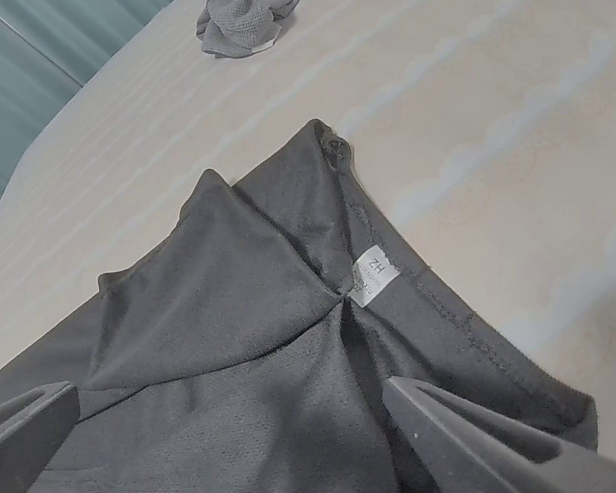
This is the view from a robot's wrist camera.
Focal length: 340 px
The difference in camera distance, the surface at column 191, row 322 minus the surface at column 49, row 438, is 4.5 inches.
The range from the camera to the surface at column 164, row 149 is 12.7 inches.
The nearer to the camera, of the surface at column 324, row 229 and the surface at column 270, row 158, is the surface at column 324, row 229.
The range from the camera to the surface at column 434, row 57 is 7.8 inches.
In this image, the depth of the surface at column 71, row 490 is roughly 6.0 inches.
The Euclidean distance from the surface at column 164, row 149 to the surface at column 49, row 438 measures 12.3 inches.
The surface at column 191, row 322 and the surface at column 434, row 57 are 8.6 inches apart.
